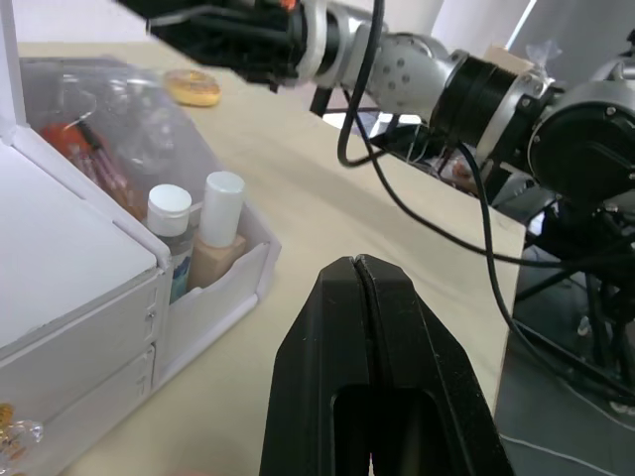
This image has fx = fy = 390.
1. depth of point (181, 364)
(A) 9.9 in
(B) 5.4 in
(C) 18.0 in
(D) 33.0 in
(A)
2. depth of point (283, 69)
(A) 31.0 in
(B) 17.7 in
(C) 5.8 in
(D) 10.2 in
(D)
3. depth of point (182, 155)
(A) 11.7 in
(B) 20.5 in
(A)
4. depth of point (567, 170)
(A) 5.6 in
(B) 9.8 in
(B)
5. depth of point (466, 89)
(A) 6.0 in
(B) 10.7 in
(C) 33.9 in
(D) 19.0 in
(B)
6. depth of point (179, 390)
(A) 9.8 in
(B) 6.4 in
(A)
7. Find the distance between point (174, 132) and the camera.
(A) 2.8 in
(B) 1.4 in
(C) 11.5 in
(D) 5.7 in
(C)
